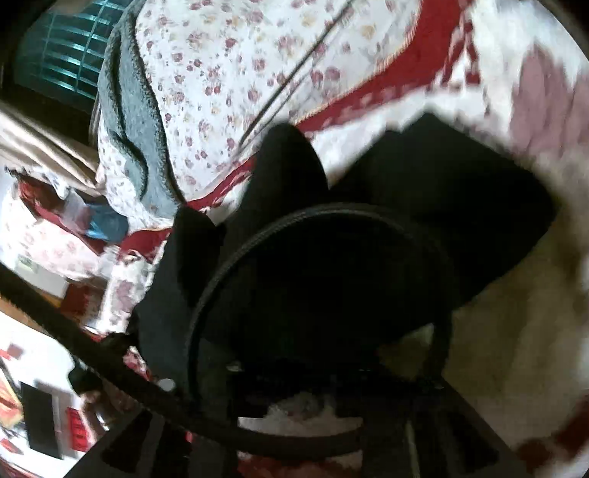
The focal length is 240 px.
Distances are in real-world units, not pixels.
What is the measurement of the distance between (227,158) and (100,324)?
77.8cm

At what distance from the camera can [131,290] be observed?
2.153ft

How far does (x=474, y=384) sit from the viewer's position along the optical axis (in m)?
0.065

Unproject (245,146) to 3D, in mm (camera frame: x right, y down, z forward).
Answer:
(-98, -189, 448)

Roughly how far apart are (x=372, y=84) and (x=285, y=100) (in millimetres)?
155

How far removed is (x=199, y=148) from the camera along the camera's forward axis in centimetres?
49.1

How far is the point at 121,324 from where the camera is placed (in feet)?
1.960

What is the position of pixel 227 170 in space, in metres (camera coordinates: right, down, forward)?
(-0.151, -0.158, 0.504)

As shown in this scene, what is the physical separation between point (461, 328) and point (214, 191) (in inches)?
20.37

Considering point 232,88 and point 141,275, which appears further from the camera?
point 141,275

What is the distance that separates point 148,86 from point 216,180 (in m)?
0.340

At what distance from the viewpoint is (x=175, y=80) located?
0.413 m

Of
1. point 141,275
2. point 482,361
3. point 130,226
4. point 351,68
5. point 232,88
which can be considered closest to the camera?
point 482,361

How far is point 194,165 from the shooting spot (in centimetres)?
52.7

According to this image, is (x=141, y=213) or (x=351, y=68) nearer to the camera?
(x=351, y=68)

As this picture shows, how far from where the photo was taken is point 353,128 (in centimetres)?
20.9

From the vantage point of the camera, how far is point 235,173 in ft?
1.471
